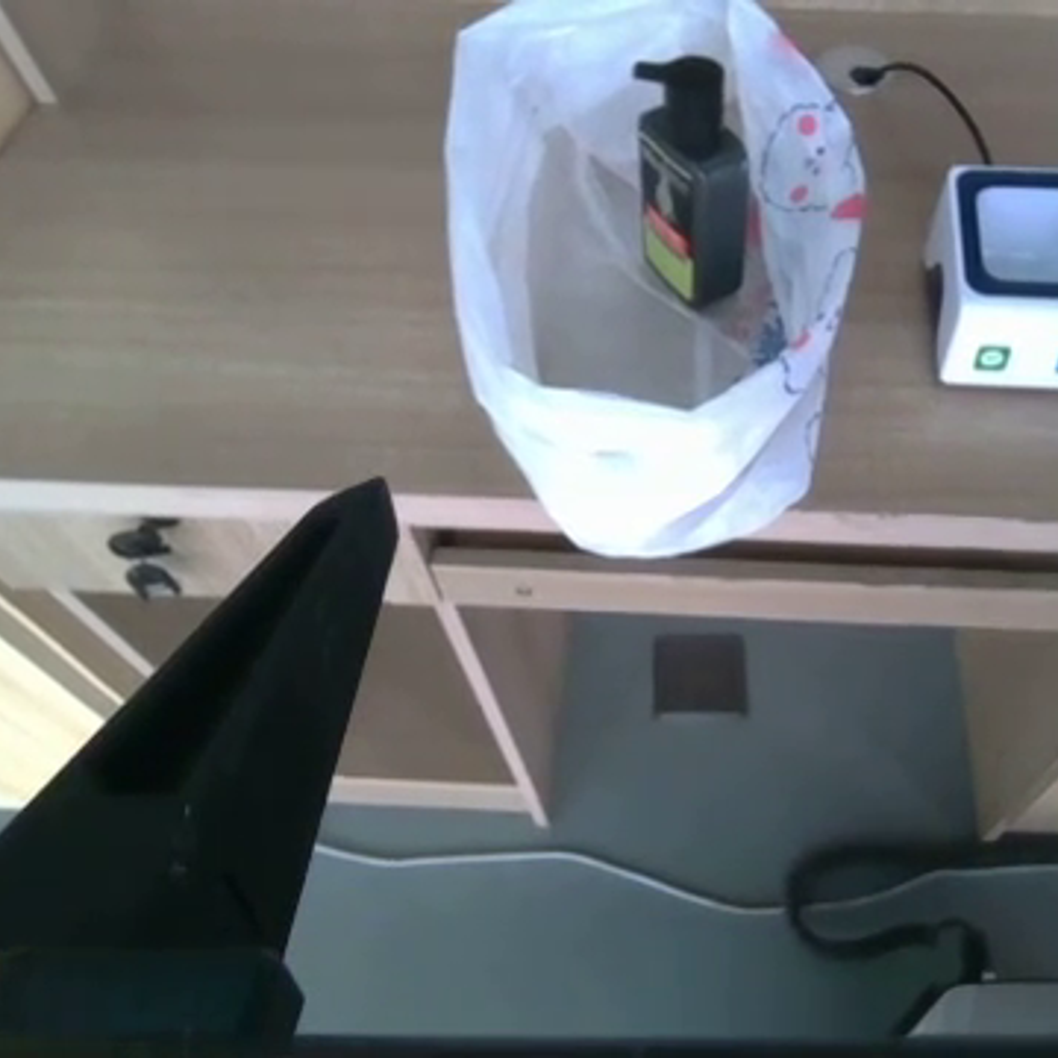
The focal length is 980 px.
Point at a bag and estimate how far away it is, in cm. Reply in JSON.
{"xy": [571, 333], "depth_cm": 56.9}
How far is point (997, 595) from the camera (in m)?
0.596
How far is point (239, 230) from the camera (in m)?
0.625
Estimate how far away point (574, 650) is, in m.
1.268
